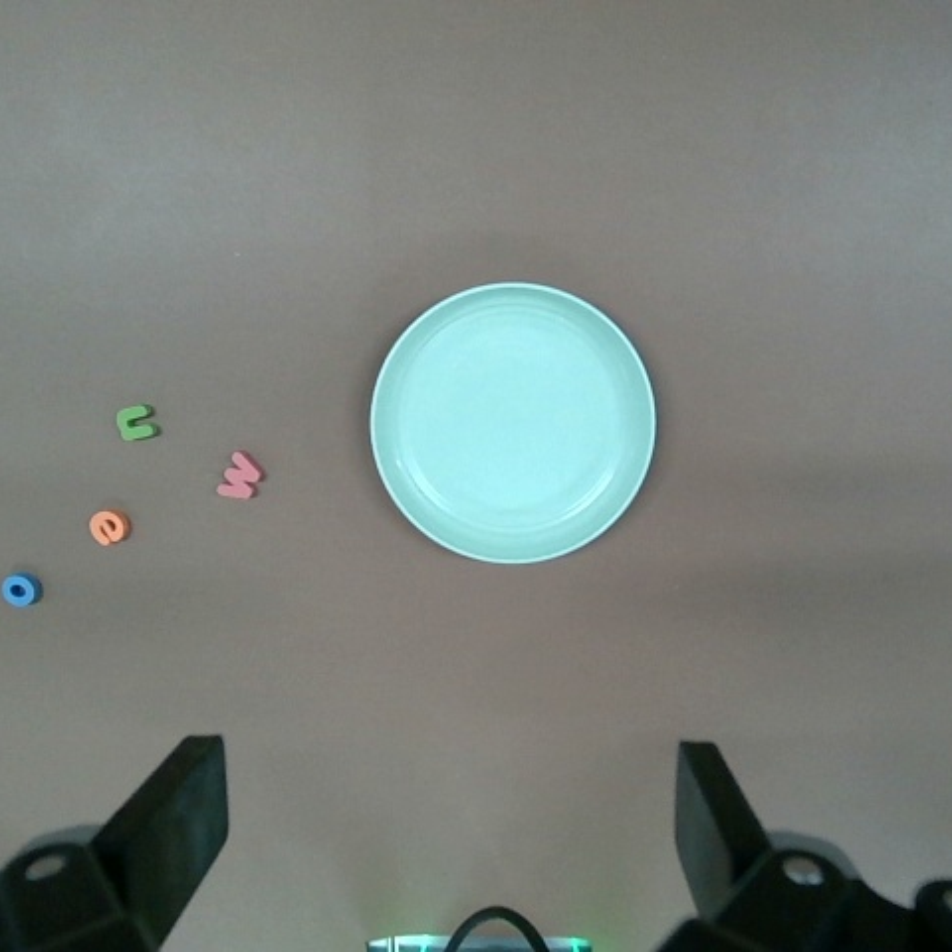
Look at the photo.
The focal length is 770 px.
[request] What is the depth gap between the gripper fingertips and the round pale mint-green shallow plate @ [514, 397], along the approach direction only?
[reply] about 400 mm
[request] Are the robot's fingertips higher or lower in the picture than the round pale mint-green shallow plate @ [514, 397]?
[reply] lower
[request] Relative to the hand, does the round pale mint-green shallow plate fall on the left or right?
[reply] right
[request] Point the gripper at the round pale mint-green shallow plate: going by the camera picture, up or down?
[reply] up
